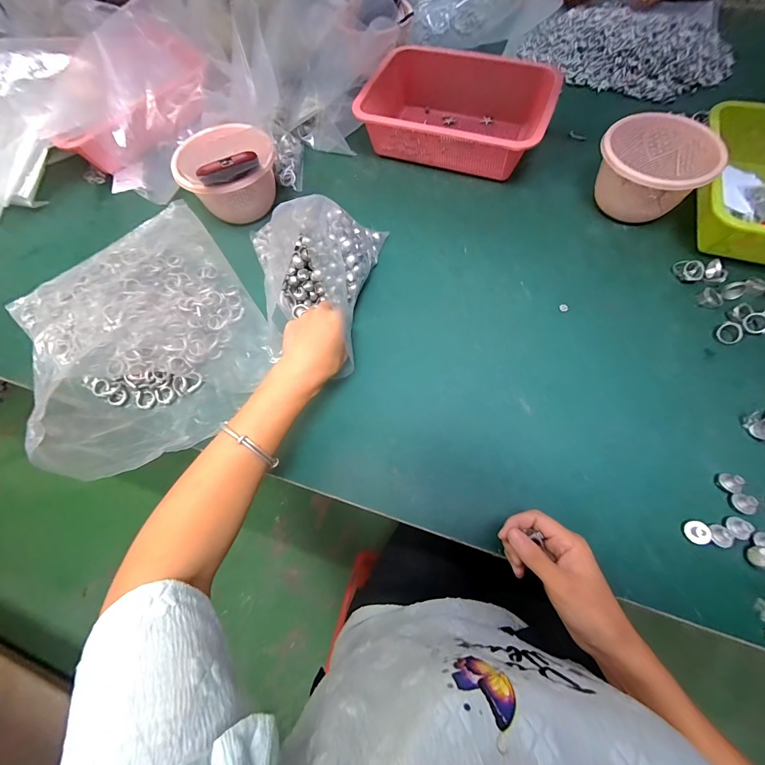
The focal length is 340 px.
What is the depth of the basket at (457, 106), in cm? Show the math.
Edges: (360, 91), (547, 131)
Actual span ≈ 32.9 cm
Apparent span = sqrt((547 - 360)^2 + (131 - 91)^2) = 191 px
Depth = focal length * actual span / apparent span = 340 * 32.9 / 191 = 58.6 cm
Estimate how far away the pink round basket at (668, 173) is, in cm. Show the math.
Edges: (599, 167), (726, 167)
Actual span ≈ 18.4 cm
Apparent span = 726 - 599 = 127 px
Depth = focal length * actual span / apparent span = 340 * 18.4 / 127 = 49.3 cm
